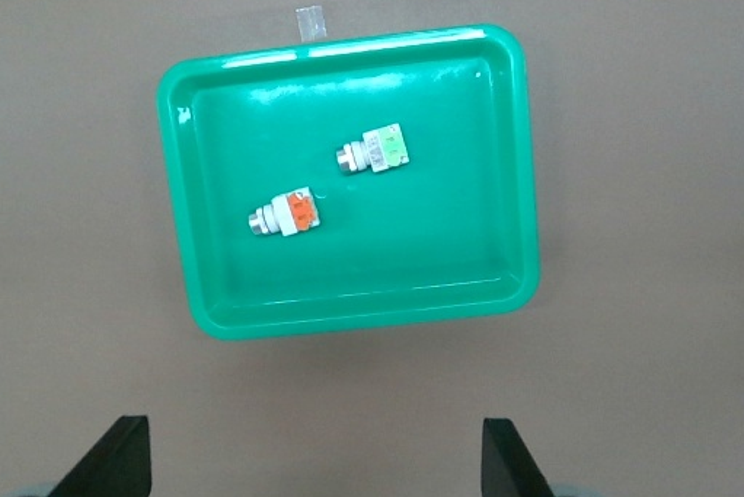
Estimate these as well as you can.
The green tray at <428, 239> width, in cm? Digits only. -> 32.9
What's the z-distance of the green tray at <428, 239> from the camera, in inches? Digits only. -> 21.6
